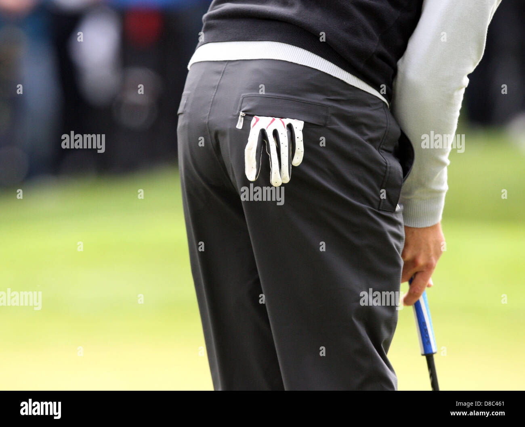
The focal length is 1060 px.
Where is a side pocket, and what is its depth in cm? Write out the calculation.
Position in the image: (395, 164)
Edge pixels: (390, 113), (390, 211)
Span in the image = 211 − 113 = 98 px
Actual span ≈ 16.1 cm
Depth = focal length × actual span ÷ span in the image = 1060 × 16.1 ÷ 98 = 174.1 cm
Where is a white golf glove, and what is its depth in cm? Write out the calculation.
Position in the image: (273, 143)
Edge pixels: (255, 180), (284, 118)
Span in the image = √((284 − 255)² + (180 − 118)²) = 68 px
Actual span ≈ 10.7 cm
Depth = focal length × actual span ÷ span in the image = 1060 × 10.7 ÷ 68 = 166.8 cm
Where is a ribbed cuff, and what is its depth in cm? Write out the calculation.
Position in the image: (423, 211)
Edge pixels: (402, 215), (443, 207)
Span in the image = √((443 − 402)² + (215 − 207)²) = 42 px
Actual span ≈ 7.0 cm
Depth = focal length × actual span ÷ span in the image = 1060 × 7.0 ÷ 42 = 176.7 cm
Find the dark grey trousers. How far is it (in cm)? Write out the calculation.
Position in the image: (296, 238)
Edge pixels: (269, 59), (314, 387)
Span in the image = √((314 − 269)² + (387 − 59)²) = 331 px
Actual span ≈ 53.2 cm
Depth = focal length × actual span ÷ span in the image = 1060 × 53.2 ÷ 331 = 170.4 cm
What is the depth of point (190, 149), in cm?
180.4
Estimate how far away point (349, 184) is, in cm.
169.1
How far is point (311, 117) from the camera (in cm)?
167.7
